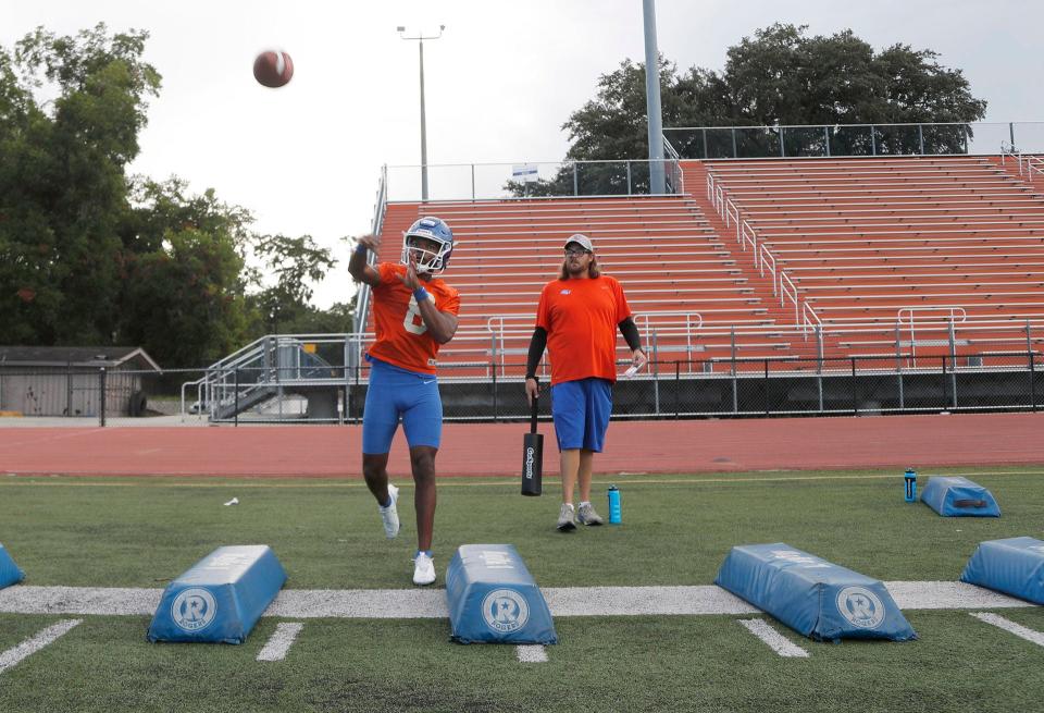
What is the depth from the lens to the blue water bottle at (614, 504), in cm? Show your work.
Edge pixels: (614, 485), (615, 524)
True size across the line of sight ~ 27.7 cm
Size in pixels = sqrt((615 - 614)**2 + (524 - 485)**2) = 39 px
Focal length ~ 970 px
Distance = focal length * true size / size in pixels = 970 * 27.7 / 39 = 688.9 cm
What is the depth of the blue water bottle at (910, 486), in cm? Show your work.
Edge pixels: (910, 468), (910, 503)
True size across the line of sight ~ 27.9 cm
Size in pixels = 503 - 468 = 35 px
Distance = focal length * true size / size in pixels = 970 * 27.9 / 35 = 773.2 cm
